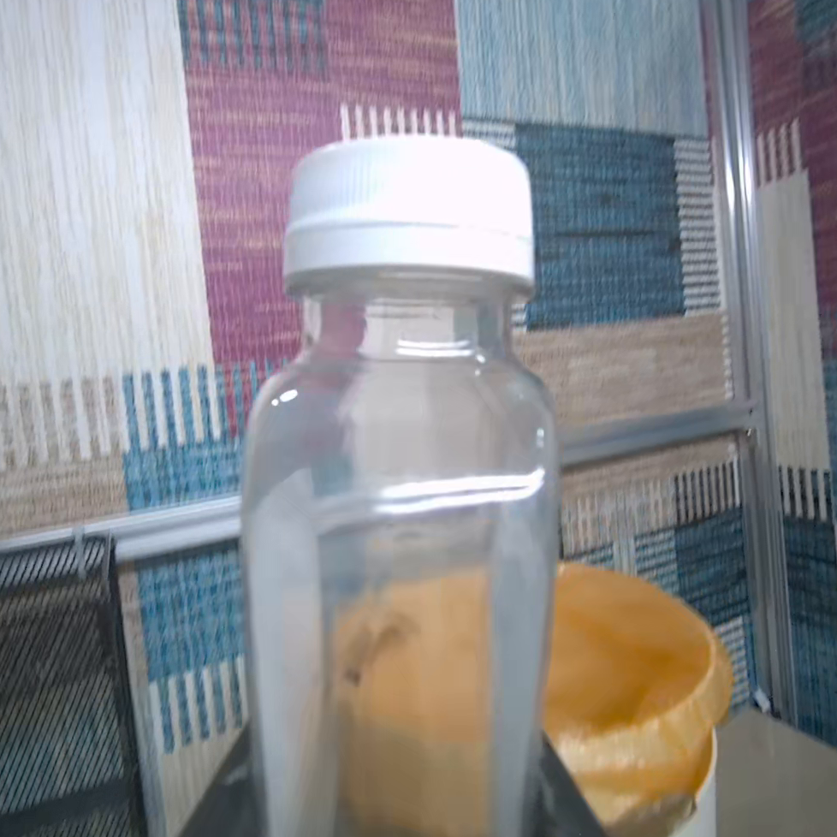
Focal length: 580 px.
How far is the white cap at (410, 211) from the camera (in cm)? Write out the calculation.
Actual span ≈ 3.3 cm
Opposite edges: (290, 211), (532, 213)
Span in the image = √((532 − 290)² + (213 − 211)²) = 242 px
Distance = focal length × actual span ÷ span in the image = 580 × 3.3 ÷ 242 = 7.9 cm
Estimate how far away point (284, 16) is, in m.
0.52
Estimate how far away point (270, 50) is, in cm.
51.4
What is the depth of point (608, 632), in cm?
46.4
